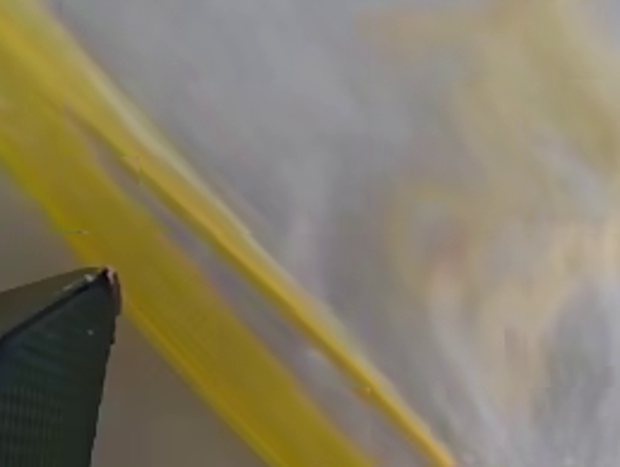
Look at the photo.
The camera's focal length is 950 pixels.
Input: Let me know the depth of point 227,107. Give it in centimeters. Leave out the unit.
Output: 14.6
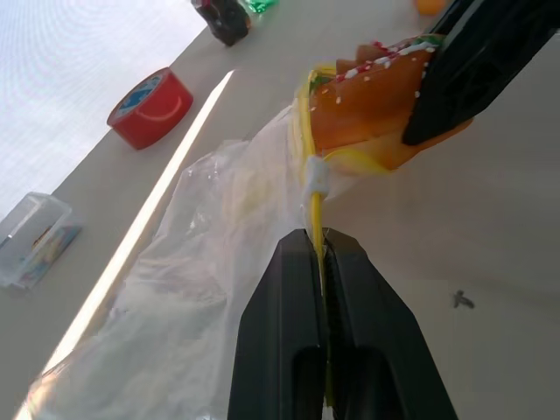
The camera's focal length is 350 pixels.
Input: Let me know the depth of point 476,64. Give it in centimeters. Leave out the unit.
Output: 10.9
